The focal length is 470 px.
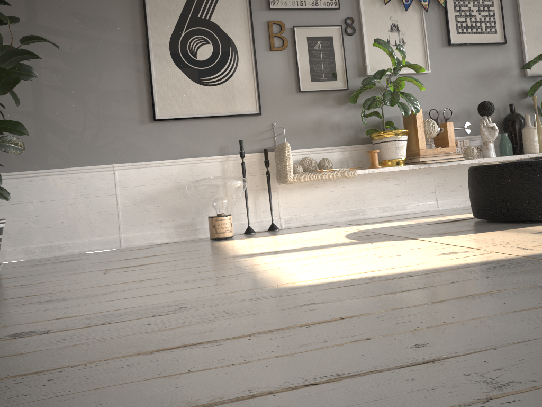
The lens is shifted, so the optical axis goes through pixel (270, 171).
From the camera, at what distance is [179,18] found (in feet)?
11.5

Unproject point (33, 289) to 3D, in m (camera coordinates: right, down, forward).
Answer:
(-0.99, 0.49, 1.96)

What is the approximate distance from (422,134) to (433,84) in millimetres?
610

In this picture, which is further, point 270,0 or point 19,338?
point 270,0

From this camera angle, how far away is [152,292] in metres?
1.67

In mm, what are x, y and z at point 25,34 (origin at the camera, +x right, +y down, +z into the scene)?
(-1710, -952, 3263)

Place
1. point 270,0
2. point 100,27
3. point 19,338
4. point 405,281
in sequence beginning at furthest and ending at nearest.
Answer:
point 270,0
point 100,27
point 405,281
point 19,338

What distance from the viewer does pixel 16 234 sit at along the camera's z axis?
3.18 m

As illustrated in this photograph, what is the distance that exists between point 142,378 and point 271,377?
0.25 metres

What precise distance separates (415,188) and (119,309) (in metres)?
2.99

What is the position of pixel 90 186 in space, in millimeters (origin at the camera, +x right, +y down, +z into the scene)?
(-1273, 108, 3309)

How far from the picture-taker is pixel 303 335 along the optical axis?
104 cm

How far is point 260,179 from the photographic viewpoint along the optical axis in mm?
3604

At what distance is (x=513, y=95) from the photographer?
420cm

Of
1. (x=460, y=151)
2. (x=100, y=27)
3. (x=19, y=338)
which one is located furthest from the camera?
(x=460, y=151)

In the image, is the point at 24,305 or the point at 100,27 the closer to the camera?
the point at 24,305

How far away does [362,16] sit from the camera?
3850mm

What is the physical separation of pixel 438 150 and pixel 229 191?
1727 mm

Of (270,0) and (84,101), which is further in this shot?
(270,0)

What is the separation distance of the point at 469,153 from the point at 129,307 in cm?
312

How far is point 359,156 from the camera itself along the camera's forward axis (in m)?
3.81

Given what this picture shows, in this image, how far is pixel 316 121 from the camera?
147 inches

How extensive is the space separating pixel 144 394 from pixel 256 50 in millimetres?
3149
